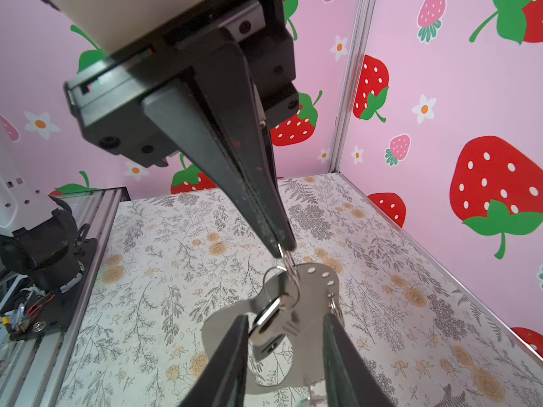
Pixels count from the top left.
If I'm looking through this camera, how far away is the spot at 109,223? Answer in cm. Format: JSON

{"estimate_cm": 59.4}

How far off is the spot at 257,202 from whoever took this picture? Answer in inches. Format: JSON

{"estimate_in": 3.7}

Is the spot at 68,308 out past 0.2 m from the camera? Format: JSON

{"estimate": true}

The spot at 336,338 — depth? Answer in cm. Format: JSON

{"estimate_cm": 7.7}

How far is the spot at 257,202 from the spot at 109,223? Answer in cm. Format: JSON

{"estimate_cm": 63.8}

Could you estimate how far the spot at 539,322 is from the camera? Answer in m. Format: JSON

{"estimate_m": 0.380}

